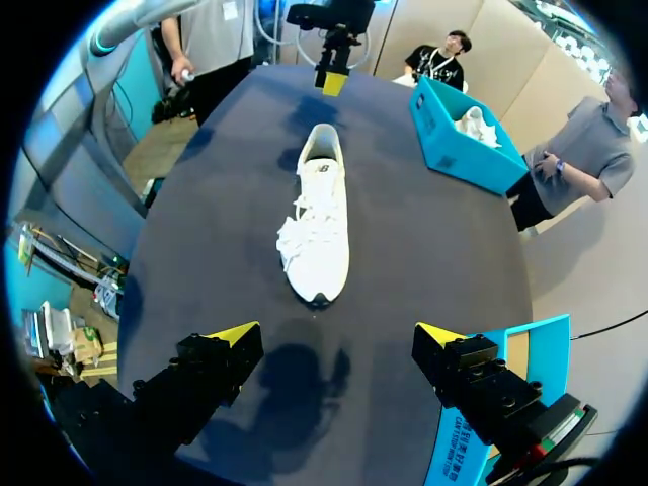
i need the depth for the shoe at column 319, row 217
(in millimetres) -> 310 mm
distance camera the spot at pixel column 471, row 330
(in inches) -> 14 in
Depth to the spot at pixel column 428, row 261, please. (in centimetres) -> 39 cm
